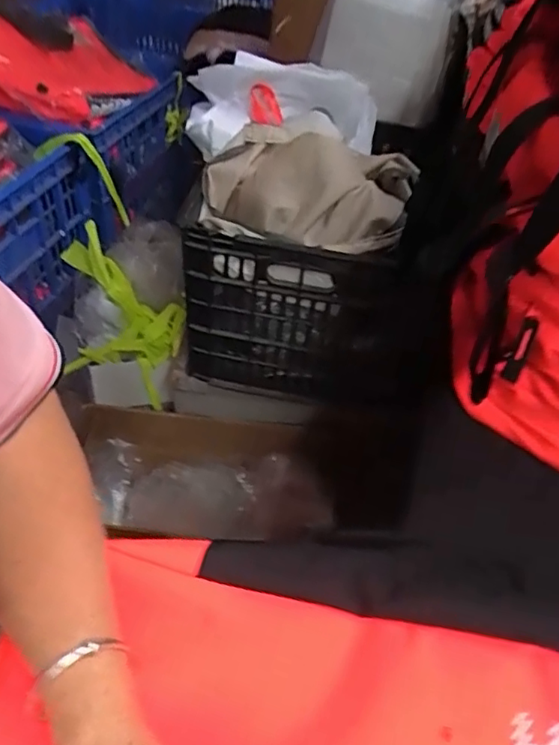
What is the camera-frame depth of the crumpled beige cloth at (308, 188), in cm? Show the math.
Edge pixels: (203, 170), (405, 204)
Actual size parallel to the image plane ≈ 27.4 cm
Size in the image = √((405 − 203)² + (204 − 170)²) = 205 px
Focal length ≈ 580 px
Depth = focal length × actual size ÷ size in the image = 580 × 27.4 ÷ 205 = 77.5 cm
